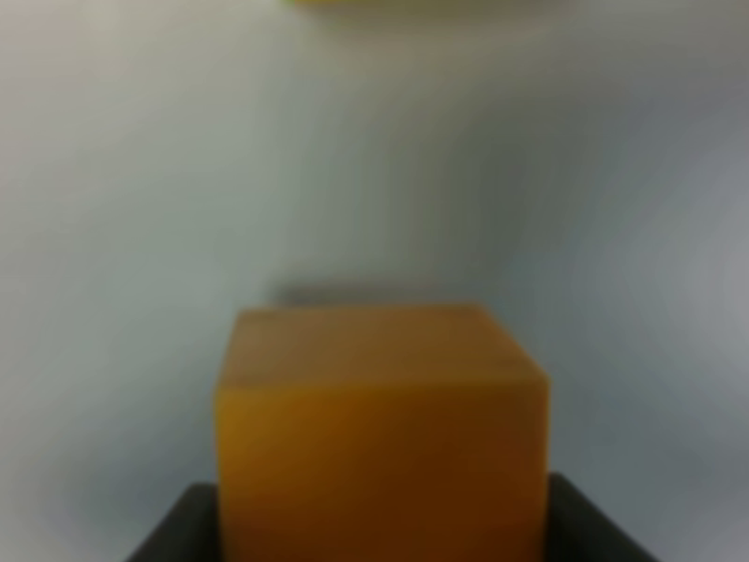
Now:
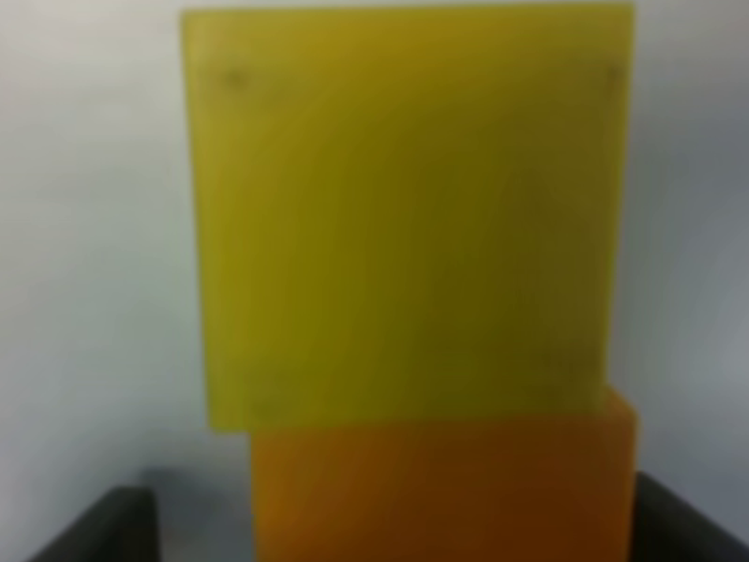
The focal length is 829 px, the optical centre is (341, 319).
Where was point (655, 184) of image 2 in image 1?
out of view
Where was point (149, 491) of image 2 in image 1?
on the gripper
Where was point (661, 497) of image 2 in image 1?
on the gripper
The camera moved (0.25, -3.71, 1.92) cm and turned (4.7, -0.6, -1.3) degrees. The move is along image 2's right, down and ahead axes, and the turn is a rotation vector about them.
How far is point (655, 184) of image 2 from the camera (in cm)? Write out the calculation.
Same point in image 1: out of view, so can't triangulate
Depth ~ 11.7 cm
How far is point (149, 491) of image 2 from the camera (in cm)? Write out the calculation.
Same point in image 1: it moves with the camera, so can't triangulate
Depth ~ 11.5 cm
